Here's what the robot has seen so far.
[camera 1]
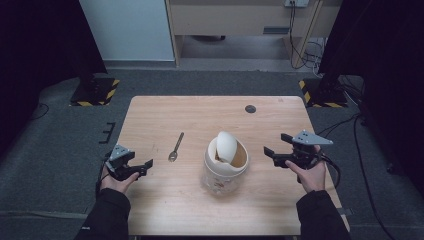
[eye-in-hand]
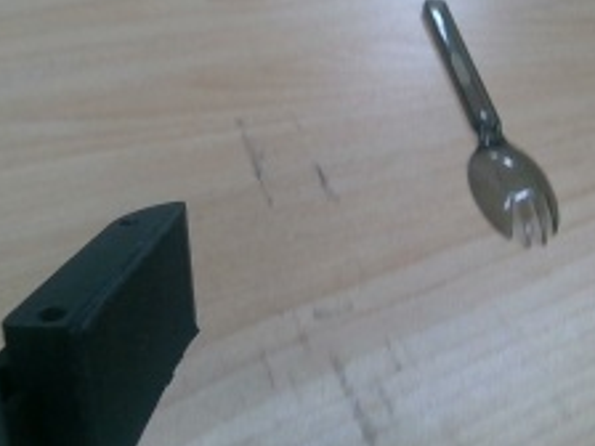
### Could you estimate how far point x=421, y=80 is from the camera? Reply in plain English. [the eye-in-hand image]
By my estimate, point x=421, y=80 is 9.4 inches from the camera.

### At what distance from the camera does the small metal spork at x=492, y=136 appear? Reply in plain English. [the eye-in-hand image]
Looking through the camera, the small metal spork at x=492, y=136 is about 8.6 inches away.

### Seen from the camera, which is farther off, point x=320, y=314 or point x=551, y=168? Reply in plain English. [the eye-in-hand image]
As for point x=320, y=314 and point x=551, y=168, the farther away is point x=551, y=168.

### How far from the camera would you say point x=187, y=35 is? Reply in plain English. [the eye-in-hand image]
Seen from the camera, point x=187, y=35 lies at a depth of 9.8 inches.

